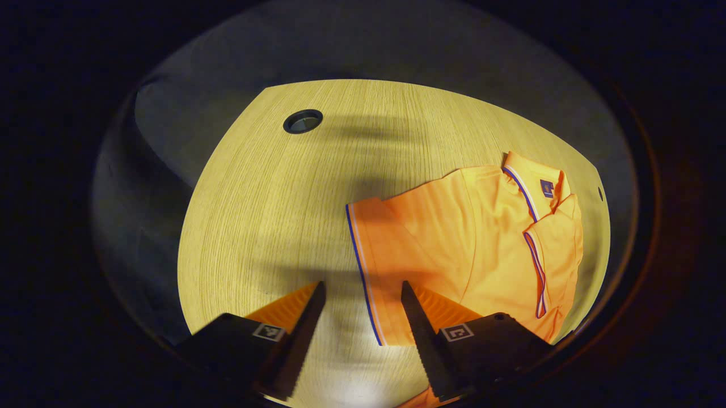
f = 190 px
### how far is it the spot at [382, 216] to the spot at [457, 127]
(in cm) Reply in plain English.
The segment joining the spot at [382, 216] and the spot at [457, 127] has a length of 21.8 cm.

### Tell me which of the spot at [362, 117] and the spot at [382, 216] is more distant from the lens. Reply in plain English.
Comparing how far the spot at [362, 117] and the spot at [382, 216] are from the camera, the farther is the spot at [362, 117].

### i need the depth for the spot at [436, 219]
(in cm) Reply in plain English.
The distance from the camera to the spot at [436, 219] is 19.3 cm.

### I want to know how far the spot at [380, 105] is from the camera. (in cm) Reply in plain English.
The spot at [380, 105] lies at roughly 25.8 cm from the camera.

### Tell me which of the spot at [259, 217] and the spot at [457, 127] sits nearer to the lens. Reply in plain English.
Looking at the spot at [259, 217] and the spot at [457, 127], the camera sits closer to the spot at [259, 217].

